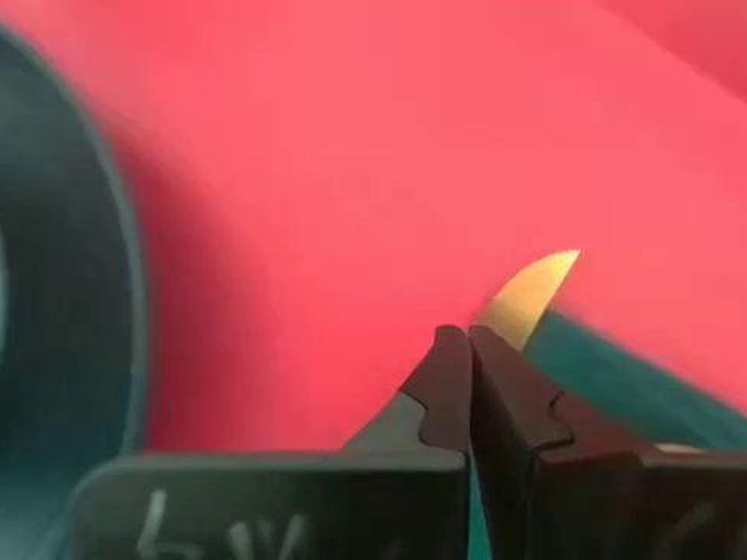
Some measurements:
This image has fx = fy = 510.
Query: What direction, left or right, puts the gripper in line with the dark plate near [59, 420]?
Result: Looks like left.
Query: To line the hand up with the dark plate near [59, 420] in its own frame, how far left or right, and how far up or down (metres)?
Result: Move the gripper 0.105 m left and 0.026 m down.
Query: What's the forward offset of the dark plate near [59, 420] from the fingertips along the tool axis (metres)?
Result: 0.015 m along the approach axis.
